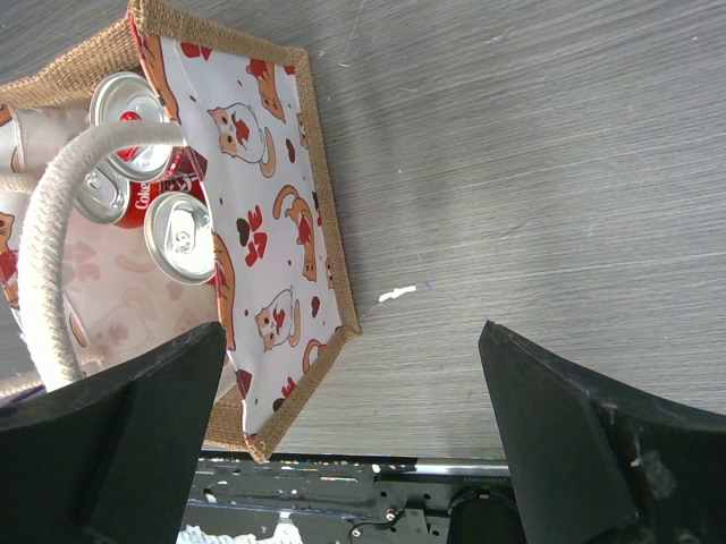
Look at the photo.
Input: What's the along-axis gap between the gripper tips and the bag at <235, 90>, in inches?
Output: 5.8 inches
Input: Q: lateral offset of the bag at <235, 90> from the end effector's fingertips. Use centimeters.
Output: left 6.3 centimeters
